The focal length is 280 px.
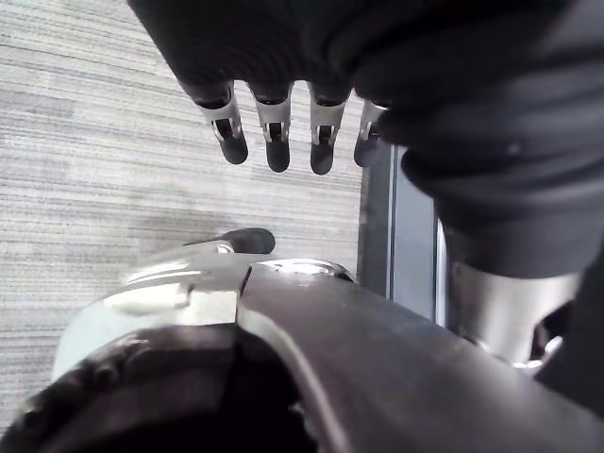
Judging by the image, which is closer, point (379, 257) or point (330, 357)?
point (330, 357)

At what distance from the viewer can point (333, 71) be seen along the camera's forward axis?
0.082 metres

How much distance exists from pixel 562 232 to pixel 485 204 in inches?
0.65

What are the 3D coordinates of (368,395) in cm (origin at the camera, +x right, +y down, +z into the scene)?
(1.3, 3.6, 6.4)

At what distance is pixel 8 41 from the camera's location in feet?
1.487

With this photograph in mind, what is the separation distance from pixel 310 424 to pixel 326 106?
12.3cm

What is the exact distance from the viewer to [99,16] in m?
0.499

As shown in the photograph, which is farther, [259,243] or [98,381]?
[259,243]

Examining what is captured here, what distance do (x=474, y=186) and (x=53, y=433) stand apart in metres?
0.116

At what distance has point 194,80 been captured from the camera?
0.311 ft

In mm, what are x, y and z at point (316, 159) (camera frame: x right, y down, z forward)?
(3, -49, 182)

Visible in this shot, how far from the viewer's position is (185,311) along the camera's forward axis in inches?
4.39

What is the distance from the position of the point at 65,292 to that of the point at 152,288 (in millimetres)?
492

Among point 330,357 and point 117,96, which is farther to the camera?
point 117,96

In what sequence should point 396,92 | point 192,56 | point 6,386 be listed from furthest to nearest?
point 6,386, point 192,56, point 396,92

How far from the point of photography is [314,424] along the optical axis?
0.065 metres

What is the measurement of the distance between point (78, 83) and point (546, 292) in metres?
0.673

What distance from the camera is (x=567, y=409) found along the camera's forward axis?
0.224 feet

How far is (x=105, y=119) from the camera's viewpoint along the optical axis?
1.633 ft

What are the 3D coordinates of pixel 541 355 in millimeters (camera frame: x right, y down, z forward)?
(63, 33, 79)

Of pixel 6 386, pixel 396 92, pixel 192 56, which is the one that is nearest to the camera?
pixel 396 92

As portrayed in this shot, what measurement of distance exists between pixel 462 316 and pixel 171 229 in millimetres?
534

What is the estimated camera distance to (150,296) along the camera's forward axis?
117 millimetres
